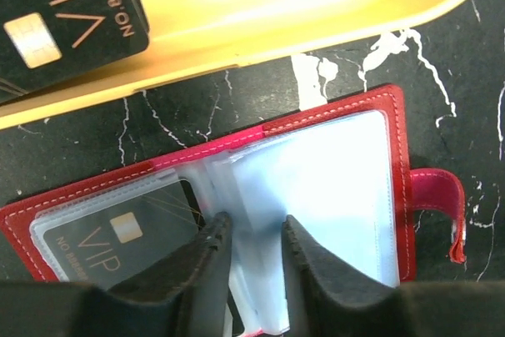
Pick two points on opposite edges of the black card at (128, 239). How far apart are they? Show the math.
Actual size ~ 5.6 cm
Edges: (60, 265), (199, 212)
Size in pixels = sqrt((199 - 60)**2 + (265 - 212)**2) = 149 px
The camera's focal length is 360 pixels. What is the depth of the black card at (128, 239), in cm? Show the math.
Distance from the camera = focal length * actual size / size in pixels = 360 * 5.6 / 149 = 13.5 cm
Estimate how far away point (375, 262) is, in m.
0.167
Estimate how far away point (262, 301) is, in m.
0.166
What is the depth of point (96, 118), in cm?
12.4
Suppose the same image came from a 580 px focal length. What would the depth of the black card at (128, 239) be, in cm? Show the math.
Distance from the camera = focal length * actual size / size in pixels = 580 * 5.6 / 149 = 21.8 cm
